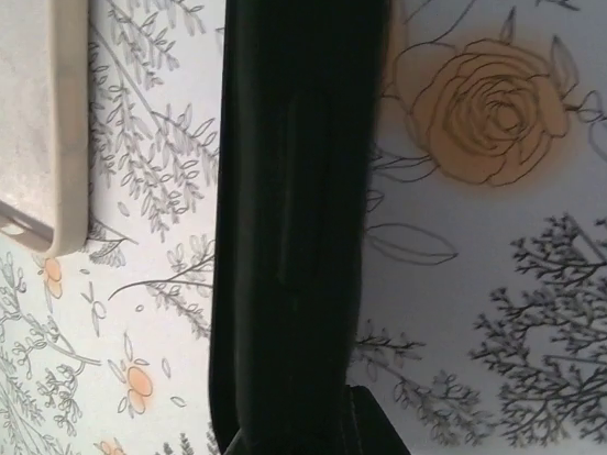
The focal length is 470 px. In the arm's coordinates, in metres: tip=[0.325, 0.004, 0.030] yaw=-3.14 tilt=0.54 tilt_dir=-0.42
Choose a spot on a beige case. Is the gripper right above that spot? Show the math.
Beige case: pixel (9, 23)
Spot straight below the gripper: (367, 365)
Gap right in the image ≈ -0.132 m
Gap up in the image ≈ 0.095 m
Image right, in the arm's axes = (cos(yaw), sin(yaw)) = (cos(-3.14), sin(-3.14)) = (-1.000, -0.002)
Image up, in the arm's axes = (-sin(yaw), cos(yaw)) = (0.002, -1.000)
Move = gap right × image right + gap up × image up = -0.132 × (-1.000, -0.002) + 0.095 × (0.002, -1.000) = (0.132, -0.095) m
Target = tip + move = (0.325, 0.004) + (0.132, -0.095) = (0.457, -0.091) m
Length of the move = √(0.132² + (-0.095)²) = 0.163 m
Lined up (within 0.02 m)? 0.163 ≥ 0.02, so no
